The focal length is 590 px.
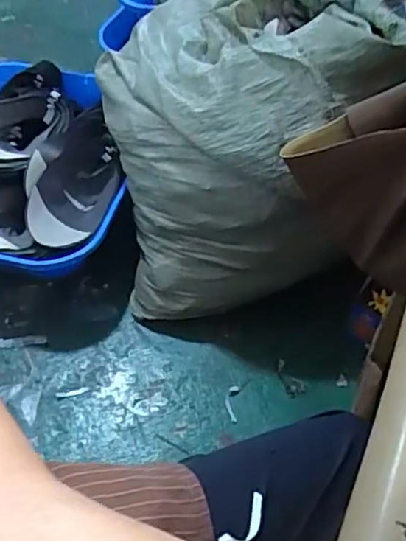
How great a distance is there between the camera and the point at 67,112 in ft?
4.306

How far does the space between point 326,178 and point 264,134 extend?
0.210 metres

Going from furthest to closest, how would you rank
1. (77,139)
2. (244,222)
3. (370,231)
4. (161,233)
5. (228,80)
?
1. (77,139)
2. (161,233)
3. (244,222)
4. (228,80)
5. (370,231)

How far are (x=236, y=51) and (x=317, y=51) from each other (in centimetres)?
12.1

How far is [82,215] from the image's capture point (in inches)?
48.98

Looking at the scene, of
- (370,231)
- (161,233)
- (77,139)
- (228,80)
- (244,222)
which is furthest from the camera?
(77,139)

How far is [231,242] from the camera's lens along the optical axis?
1035 mm

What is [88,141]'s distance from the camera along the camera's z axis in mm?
1232

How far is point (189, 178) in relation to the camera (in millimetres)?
981

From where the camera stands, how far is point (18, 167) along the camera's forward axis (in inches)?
48.16

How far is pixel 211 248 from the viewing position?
41.43 inches

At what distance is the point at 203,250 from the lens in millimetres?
1062

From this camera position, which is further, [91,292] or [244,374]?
[91,292]

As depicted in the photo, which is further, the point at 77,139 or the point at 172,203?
the point at 77,139

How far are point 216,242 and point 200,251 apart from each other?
0.131 feet

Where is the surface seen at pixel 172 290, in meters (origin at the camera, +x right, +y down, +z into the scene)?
(-0.058, 0.037, 1.128)

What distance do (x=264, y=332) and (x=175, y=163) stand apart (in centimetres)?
37.5

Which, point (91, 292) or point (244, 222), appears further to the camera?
point (91, 292)

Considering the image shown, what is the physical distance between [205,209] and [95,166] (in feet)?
1.170

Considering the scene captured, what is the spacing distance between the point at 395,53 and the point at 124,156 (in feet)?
1.570

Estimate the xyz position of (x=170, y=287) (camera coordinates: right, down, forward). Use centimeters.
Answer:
(-6.2, 3.2, 112.9)

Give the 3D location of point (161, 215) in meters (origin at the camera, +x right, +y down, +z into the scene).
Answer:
(-0.075, -0.100, 1.074)

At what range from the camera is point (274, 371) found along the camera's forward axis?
1.131 metres
